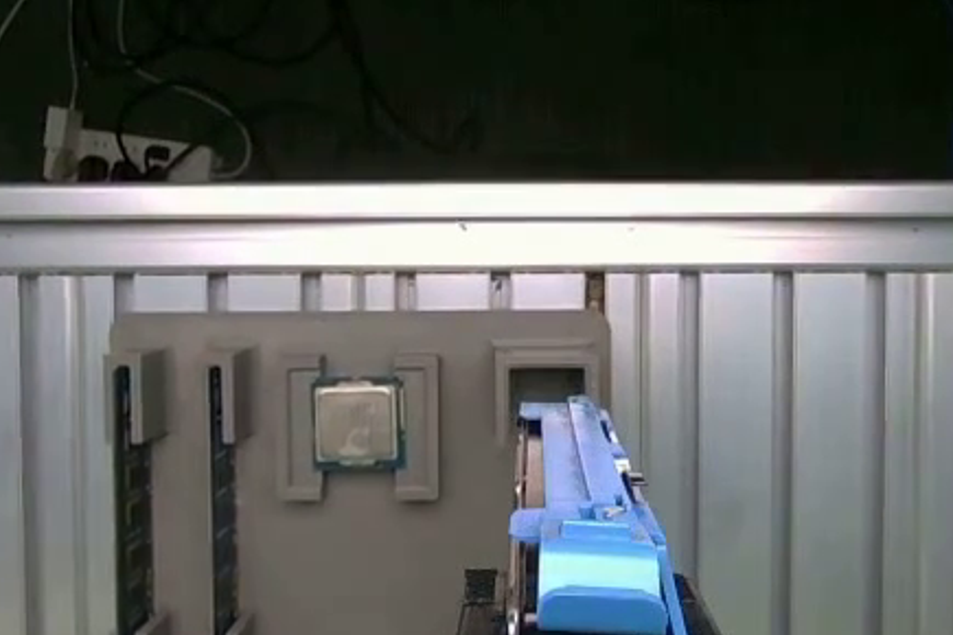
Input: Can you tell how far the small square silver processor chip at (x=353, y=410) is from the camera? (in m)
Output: 0.345 meters
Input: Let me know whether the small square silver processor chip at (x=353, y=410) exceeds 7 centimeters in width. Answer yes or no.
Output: no
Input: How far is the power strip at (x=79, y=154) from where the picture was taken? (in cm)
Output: 117.3 centimeters
